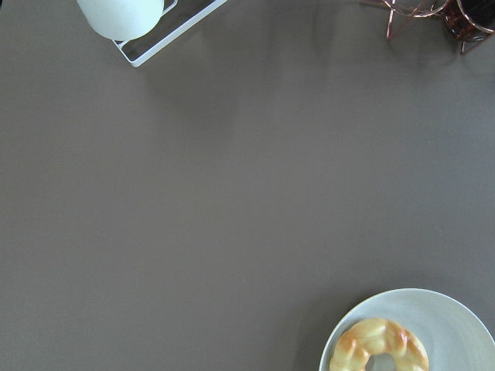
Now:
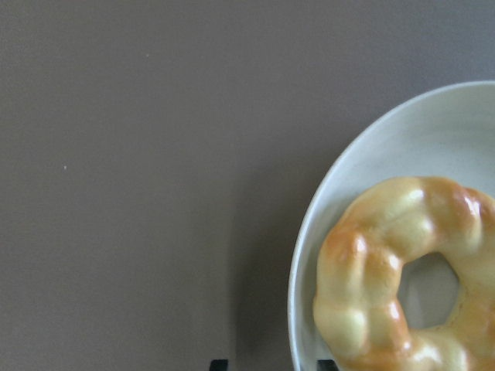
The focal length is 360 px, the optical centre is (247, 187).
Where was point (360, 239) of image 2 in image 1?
[354, 341]
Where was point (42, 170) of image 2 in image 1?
[233, 279]
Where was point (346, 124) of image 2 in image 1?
[362, 285]
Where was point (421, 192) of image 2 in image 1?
[384, 328]
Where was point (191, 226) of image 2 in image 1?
[286, 314]
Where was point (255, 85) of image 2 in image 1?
[326, 260]
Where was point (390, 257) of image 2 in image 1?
[365, 352]
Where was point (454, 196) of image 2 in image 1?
[397, 333]
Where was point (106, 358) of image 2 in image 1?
[243, 359]
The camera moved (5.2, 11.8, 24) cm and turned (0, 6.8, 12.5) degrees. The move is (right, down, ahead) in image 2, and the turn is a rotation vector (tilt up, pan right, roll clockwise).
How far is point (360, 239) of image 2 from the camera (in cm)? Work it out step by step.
In image 1: (354, 341)
Lens distortion: small
With the camera's turn undone = (354, 341) rotated by (0, -6.8, -12.5) degrees = (339, 315)
Disparity in y = 315 − 239 = 76 px
Pixels from centre = 315 − 187 = 128 px
Depth = (focal length × move down − pixels from centre × move ahead) / disparity = (360 × 11.8 − 128 × 24) / 76 = (4248 − 3072) / 76 = 1176 / 76 = 15.5 cm
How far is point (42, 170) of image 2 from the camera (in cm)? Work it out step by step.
In image 1: (233, 279)
Lens distortion: small
With the camera's turn undone = (233, 279) rotated by (0, -6.8, -12.5) degrees = (211, 285)
Disparity in x = 211 − 42 = 169 px
Pixels from centre = 211 − 247 = -36 px
Depth = (focal length × move right − pixels from centre × move ahead) / disparity = (360 × 5.2 − (-36) × 24) / 169 = (1872 − (-864)) / 169 = 2736 / 169 = 16.2 cm
